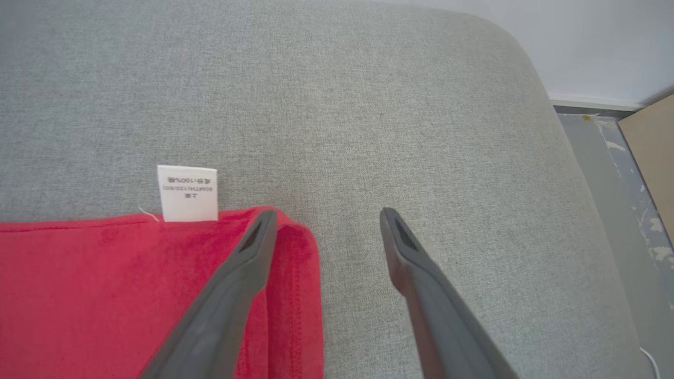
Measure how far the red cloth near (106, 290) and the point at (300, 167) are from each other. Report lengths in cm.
12.2cm or so.
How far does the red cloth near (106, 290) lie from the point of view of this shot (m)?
The red cloth near (106, 290) sits about 0.125m away.
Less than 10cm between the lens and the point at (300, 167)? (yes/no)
no
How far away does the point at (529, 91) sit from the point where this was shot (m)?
Roughly 0.258m from the viewpoint.
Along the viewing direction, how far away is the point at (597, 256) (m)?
Estimated at 0.211m.
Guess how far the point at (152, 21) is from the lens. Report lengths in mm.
It's 188mm away.
